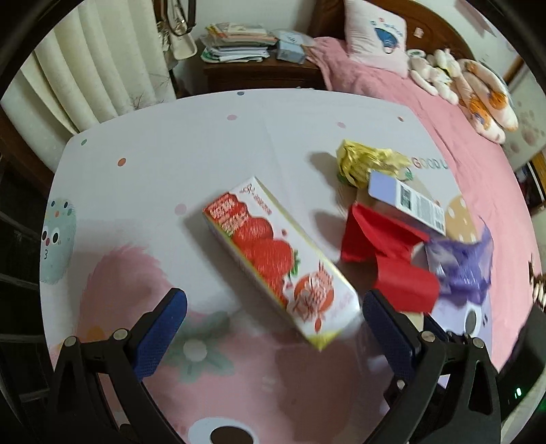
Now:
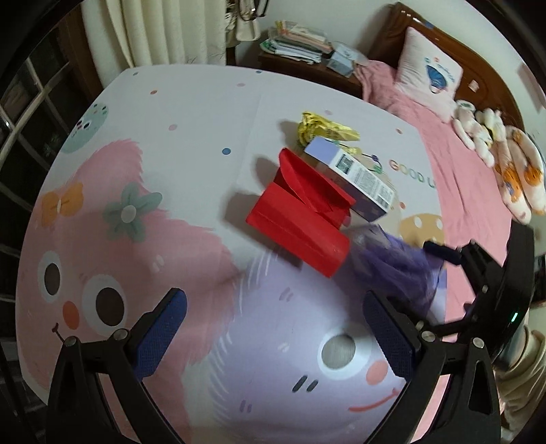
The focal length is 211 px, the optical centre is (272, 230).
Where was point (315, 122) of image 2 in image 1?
[361, 155]
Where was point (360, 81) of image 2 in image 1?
[315, 64]
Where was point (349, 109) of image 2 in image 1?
[355, 111]
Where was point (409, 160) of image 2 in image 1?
[422, 149]
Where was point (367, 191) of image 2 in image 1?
[428, 220]
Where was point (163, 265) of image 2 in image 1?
[275, 383]
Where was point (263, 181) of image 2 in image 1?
[332, 241]
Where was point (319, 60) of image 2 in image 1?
[267, 54]
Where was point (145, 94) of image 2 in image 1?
[112, 166]
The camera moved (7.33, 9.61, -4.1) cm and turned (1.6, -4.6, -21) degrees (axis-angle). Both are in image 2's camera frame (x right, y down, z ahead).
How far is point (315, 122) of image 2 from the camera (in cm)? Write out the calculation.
Same point in image 1: (361, 155)
Lens distortion: too large to triangulate
Depth by eye ≈ 22.3 cm
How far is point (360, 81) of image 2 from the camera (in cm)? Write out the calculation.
Same point in image 1: (315, 64)
Lens distortion: too large to triangulate
Depth by eye ≈ 66.6 cm
